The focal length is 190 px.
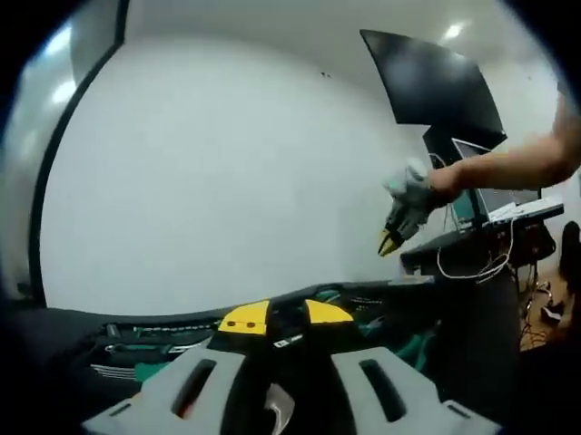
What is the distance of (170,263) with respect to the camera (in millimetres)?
511

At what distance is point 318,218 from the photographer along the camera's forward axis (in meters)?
0.856

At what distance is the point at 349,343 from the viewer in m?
0.060

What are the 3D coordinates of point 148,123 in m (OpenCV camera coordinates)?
(-0.602, -0.385, 0.553)

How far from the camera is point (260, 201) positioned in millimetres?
736

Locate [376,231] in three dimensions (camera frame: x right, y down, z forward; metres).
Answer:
(0.479, 0.086, 1.050)

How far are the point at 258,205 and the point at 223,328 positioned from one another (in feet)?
2.209

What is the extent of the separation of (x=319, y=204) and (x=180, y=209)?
0.589m

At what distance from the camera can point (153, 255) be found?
48.6 centimetres

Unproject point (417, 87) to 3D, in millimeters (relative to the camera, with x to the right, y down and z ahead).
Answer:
(357, -376, 376)

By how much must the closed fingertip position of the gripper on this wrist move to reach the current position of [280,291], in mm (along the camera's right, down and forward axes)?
(-47, 229, 559)

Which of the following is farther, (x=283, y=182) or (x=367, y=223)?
(x=367, y=223)

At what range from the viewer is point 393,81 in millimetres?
383

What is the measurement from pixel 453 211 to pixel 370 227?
51.1 cm

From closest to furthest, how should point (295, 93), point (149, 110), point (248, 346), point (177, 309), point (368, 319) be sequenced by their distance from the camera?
point (248, 346), point (368, 319), point (177, 309), point (149, 110), point (295, 93)

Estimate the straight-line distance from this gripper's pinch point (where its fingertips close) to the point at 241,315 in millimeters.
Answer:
47

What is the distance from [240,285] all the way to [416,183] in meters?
0.595

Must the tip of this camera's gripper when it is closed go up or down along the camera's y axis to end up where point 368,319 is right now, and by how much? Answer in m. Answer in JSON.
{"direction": "down", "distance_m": 0.095}

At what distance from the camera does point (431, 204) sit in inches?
11.84

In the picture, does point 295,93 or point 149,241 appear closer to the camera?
point 149,241

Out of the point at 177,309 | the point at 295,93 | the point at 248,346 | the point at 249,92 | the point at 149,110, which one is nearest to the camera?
the point at 248,346

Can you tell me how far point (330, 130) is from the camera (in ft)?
3.542

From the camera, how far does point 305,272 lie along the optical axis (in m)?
0.758

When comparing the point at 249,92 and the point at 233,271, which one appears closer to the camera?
the point at 233,271

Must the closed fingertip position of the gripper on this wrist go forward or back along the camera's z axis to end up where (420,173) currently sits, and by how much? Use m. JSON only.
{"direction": "forward", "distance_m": 0.130}

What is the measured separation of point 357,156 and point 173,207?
105.2 centimetres

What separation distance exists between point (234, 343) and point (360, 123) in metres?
1.548
